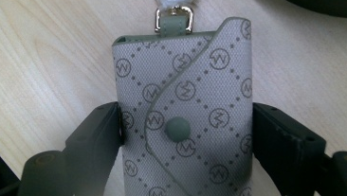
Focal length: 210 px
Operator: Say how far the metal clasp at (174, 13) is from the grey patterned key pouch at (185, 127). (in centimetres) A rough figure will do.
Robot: 5 cm
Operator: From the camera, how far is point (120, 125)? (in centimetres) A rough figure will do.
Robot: 9 cm
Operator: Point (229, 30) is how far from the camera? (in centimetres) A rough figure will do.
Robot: 8 cm
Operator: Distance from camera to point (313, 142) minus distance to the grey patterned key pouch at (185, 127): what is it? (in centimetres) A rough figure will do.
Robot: -2 cm
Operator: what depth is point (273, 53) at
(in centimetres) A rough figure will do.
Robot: 11 cm
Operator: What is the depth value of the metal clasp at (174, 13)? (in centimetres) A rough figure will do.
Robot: 10 cm
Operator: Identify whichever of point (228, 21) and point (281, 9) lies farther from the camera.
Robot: point (281, 9)
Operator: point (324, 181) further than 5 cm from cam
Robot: yes
